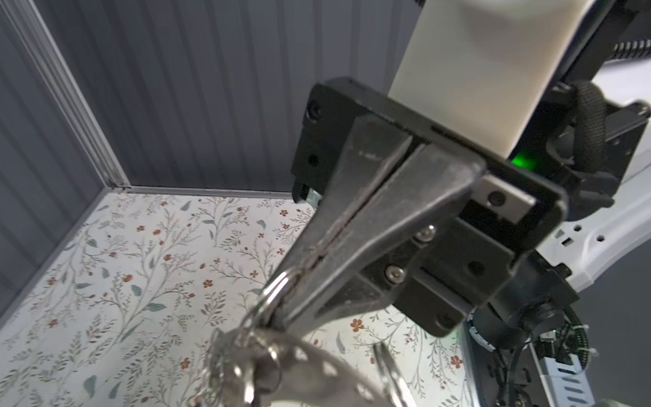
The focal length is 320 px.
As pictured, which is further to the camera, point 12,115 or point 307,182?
point 12,115

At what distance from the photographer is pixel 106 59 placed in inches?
22.42

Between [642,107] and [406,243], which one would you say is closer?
[406,243]

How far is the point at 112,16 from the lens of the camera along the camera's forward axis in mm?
524

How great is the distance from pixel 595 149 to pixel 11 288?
2.586 feet

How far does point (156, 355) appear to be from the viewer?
414mm

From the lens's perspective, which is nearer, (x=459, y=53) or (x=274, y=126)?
(x=459, y=53)

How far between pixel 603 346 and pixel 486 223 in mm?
461

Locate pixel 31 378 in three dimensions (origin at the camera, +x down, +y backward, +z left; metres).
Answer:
(0.235, -0.380, 0.424)

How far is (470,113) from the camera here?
13.2 cm

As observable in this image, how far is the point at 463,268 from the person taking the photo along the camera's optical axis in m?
0.135

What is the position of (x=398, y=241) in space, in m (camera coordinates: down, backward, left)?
(0.012, -0.101, -0.021)

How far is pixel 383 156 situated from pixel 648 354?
21.30 inches

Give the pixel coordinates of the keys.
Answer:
[241,374]

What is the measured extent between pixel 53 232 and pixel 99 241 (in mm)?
108

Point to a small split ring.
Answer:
(280, 285)

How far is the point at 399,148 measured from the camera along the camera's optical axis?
0.115 m

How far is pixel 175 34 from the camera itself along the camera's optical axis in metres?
0.539

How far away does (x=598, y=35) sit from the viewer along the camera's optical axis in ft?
0.577
